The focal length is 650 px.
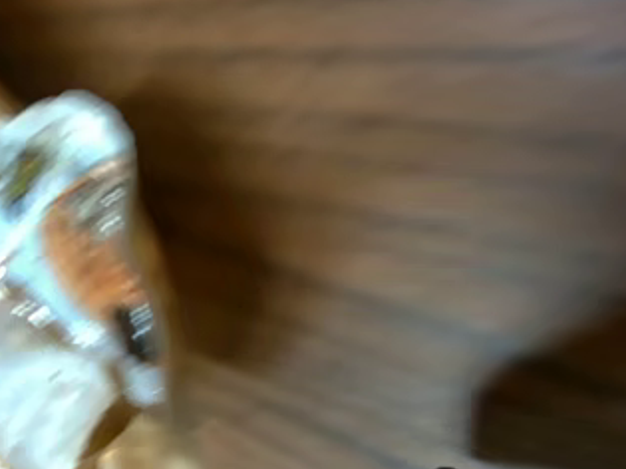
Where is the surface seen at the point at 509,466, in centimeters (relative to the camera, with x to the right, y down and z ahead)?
(3.0, 3.6, 10.3)

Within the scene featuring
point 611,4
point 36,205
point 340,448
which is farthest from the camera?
point 340,448

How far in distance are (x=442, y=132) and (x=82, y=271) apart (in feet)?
0.19

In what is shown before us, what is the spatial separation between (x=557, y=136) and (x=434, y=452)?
0.180 feet

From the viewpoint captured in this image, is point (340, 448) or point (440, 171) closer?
point (440, 171)

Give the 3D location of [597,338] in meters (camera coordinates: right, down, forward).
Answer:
(0.036, 0.014, 0.089)

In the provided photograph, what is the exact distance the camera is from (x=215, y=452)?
0.449ft

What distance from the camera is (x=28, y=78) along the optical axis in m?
0.12

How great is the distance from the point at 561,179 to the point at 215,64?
0.05 meters

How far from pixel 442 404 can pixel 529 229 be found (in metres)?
0.03

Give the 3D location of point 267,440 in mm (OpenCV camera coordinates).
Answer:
(-9, 41, 127)

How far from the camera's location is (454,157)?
0.290 ft

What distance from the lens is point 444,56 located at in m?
0.08

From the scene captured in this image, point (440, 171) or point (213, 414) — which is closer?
point (440, 171)

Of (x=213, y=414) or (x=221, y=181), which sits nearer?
(x=221, y=181)

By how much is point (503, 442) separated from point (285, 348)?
3.8 centimetres

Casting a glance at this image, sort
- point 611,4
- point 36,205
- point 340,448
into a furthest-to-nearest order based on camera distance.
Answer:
point 340,448
point 36,205
point 611,4

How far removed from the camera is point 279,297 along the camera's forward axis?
0.367 ft

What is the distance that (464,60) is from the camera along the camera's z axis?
0.08m

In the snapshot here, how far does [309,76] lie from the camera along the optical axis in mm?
93

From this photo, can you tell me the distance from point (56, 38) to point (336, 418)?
8.6 cm

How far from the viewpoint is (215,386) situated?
12.9 centimetres

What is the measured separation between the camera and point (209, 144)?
4.19 inches
